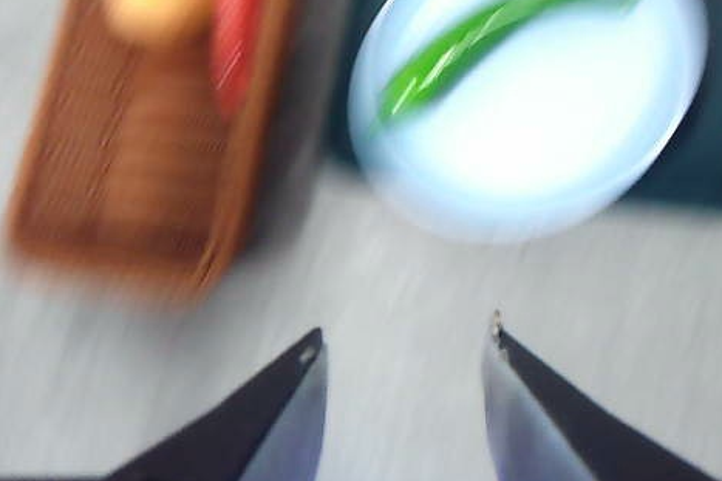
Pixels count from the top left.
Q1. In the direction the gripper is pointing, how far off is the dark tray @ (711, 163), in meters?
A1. 0.253

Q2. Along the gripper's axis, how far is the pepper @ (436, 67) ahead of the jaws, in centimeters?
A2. 31.9

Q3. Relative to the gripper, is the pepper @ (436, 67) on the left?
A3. No.

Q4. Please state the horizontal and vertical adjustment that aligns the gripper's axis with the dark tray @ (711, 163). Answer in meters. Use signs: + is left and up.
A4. (-0.163, -0.039)

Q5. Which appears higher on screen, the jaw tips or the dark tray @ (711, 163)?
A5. The dark tray @ (711, 163).

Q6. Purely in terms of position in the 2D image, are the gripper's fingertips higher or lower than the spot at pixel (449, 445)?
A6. Higher.

